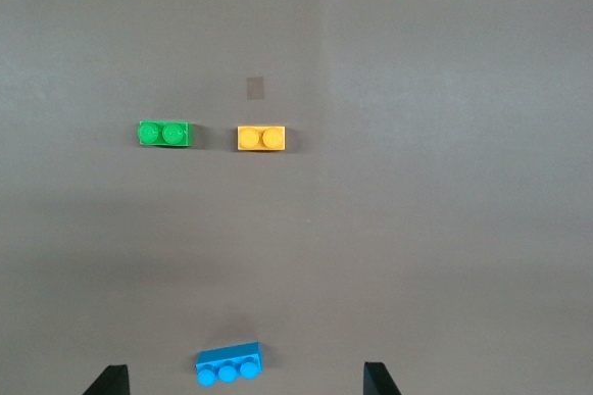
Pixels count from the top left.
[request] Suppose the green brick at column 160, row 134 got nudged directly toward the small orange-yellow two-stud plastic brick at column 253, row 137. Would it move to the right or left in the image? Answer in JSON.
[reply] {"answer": "right"}
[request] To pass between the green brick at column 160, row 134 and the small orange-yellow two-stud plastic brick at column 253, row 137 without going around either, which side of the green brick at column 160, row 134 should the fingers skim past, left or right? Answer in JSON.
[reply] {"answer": "right"}
